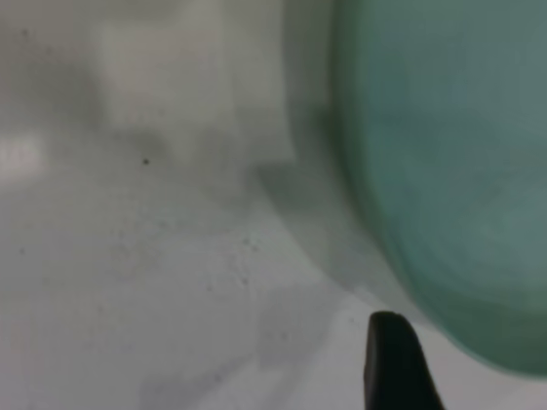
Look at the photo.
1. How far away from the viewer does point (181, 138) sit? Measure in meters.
0.143 m
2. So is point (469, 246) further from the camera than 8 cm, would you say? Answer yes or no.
yes
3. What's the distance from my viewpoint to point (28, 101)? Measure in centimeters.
12.7 cm
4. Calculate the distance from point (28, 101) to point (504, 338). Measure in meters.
0.159 m
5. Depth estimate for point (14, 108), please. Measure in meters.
0.126 m
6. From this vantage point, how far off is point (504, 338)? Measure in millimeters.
197 mm
